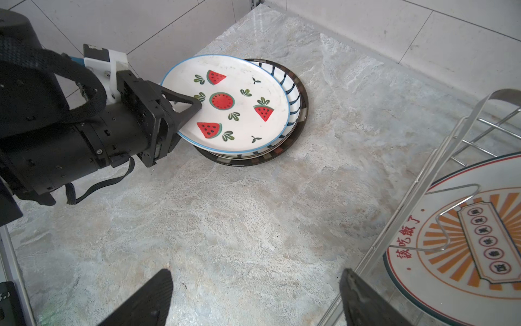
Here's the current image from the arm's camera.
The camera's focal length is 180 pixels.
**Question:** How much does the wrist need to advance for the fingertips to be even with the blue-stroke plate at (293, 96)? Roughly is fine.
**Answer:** 279 millimeters.

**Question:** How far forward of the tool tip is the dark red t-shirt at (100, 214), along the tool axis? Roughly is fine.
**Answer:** This photo doesn't show any dark red t-shirt.

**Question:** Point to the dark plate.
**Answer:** (302, 111)

